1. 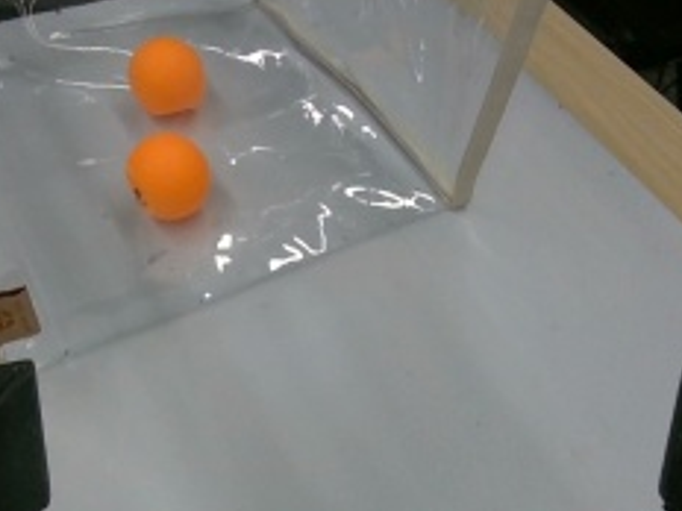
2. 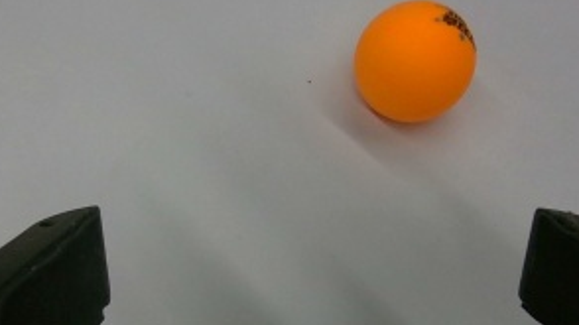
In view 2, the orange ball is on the right.
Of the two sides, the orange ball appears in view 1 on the left.
